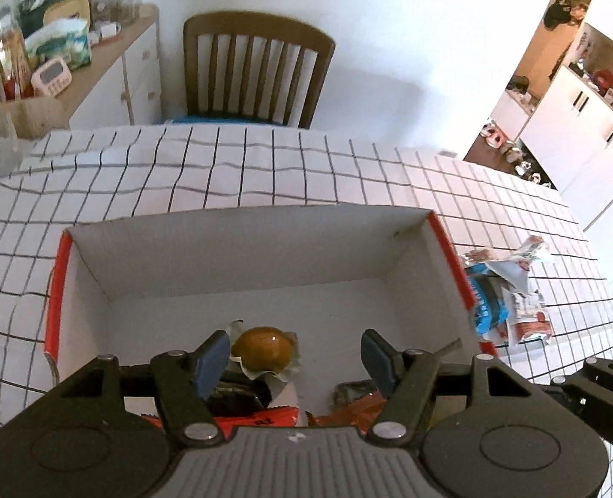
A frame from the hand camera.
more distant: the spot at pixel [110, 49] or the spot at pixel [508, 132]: the spot at pixel [508, 132]
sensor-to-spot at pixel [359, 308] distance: 29.1 centimeters
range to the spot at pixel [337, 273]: 28.8 centimeters
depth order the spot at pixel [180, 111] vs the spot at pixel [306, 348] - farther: the spot at pixel [180, 111]
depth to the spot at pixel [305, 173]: 38.0 centimeters
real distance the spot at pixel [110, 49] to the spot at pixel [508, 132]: 275.4 centimeters
